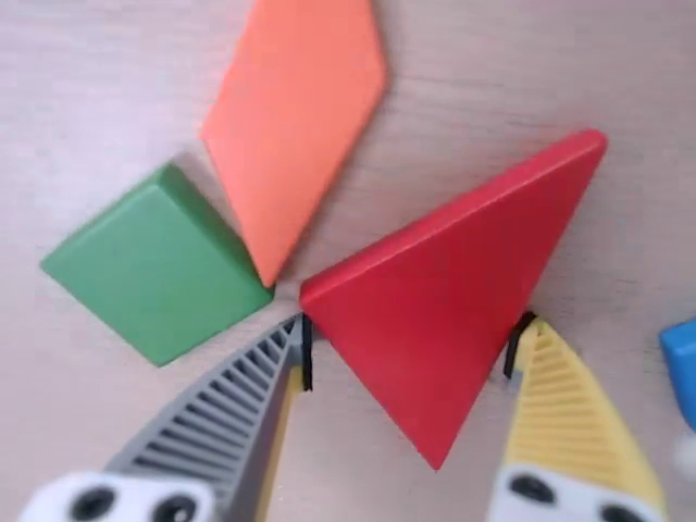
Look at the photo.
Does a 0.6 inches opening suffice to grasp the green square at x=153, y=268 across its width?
No
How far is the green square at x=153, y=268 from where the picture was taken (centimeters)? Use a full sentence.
In camera coordinates, the green square at x=153, y=268 has a depth of 10.3 centimeters.
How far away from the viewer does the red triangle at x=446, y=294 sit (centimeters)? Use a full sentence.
The red triangle at x=446, y=294 sits 11.0 centimeters from the camera.
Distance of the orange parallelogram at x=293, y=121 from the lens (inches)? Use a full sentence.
Along the camera's viewing axis, the orange parallelogram at x=293, y=121 is 3.7 inches out.
